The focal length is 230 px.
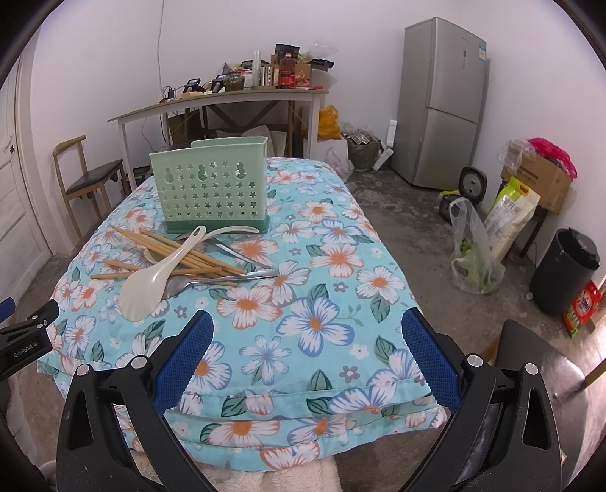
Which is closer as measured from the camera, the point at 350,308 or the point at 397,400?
the point at 397,400

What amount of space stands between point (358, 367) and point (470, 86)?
2.21 m

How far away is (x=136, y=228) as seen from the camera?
0.32 metres

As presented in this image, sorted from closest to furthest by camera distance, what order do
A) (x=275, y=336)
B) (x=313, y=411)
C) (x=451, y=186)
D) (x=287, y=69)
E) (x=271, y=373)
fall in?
(x=313, y=411)
(x=271, y=373)
(x=275, y=336)
(x=287, y=69)
(x=451, y=186)

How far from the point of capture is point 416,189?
1845 mm

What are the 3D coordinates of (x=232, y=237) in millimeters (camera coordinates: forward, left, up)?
(332, 114, 16)

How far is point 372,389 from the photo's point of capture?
174mm

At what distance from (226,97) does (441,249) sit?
4.413 ft

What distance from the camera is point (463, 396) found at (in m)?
0.05

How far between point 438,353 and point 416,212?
1611 mm

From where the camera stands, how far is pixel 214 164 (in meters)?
0.29

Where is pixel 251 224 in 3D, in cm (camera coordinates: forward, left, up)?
(34.8, 8.9, 3.8)

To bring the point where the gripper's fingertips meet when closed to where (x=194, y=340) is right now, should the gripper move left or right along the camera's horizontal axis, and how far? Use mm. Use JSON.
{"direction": "left", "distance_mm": 50}

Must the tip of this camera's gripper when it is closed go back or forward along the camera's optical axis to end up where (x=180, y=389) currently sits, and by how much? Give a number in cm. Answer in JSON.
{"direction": "back", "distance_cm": 6.3}

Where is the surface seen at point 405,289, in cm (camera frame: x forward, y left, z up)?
(27.8, -12.4, -5.2)

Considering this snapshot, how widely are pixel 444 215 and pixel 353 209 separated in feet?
4.37

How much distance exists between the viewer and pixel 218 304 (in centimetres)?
23.7

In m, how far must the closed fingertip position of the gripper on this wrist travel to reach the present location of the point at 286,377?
0.09

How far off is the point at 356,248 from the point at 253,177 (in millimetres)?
175

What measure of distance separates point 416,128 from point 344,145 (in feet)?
2.13

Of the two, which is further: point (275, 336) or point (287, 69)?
point (287, 69)

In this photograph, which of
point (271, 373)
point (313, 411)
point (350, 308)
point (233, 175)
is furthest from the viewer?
point (233, 175)

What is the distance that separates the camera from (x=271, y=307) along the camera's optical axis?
0.24 m

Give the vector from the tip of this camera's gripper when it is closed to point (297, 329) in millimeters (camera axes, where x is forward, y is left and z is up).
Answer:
(93, 13, -43)

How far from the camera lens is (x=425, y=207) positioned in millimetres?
1580

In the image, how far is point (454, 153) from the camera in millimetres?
1616

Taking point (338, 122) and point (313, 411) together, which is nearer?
point (313, 411)
